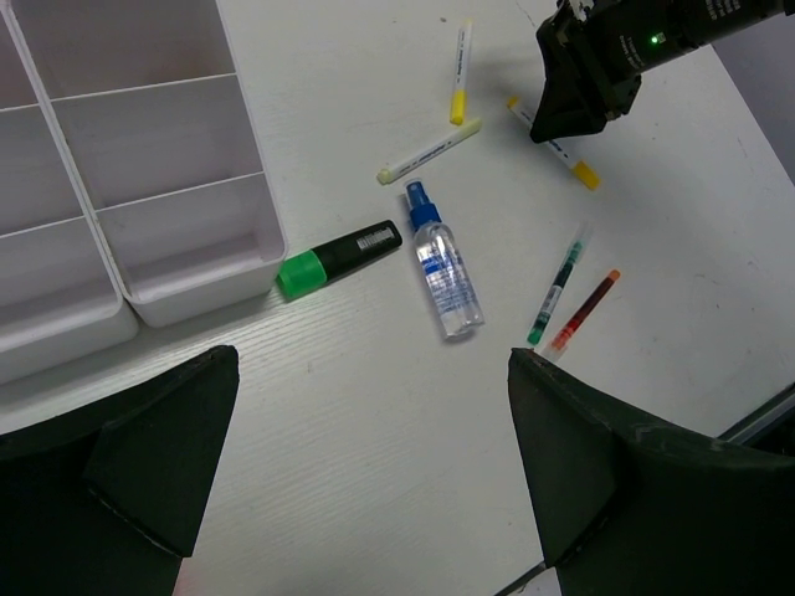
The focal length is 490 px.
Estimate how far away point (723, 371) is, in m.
0.481
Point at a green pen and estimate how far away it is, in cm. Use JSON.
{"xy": [575, 251], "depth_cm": 45.4}
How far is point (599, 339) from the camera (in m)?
0.442
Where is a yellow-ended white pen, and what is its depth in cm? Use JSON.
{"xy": [465, 36], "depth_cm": 48.8}
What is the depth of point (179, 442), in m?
0.110
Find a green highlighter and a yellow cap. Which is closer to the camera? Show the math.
Green highlighter: at (329, 261), depth ≈ 36.2 cm
Yellow cap: at (580, 170), depth ≈ 49.0 cm
Compare the depths: 36.2 < 49.0
Answer: green highlighter
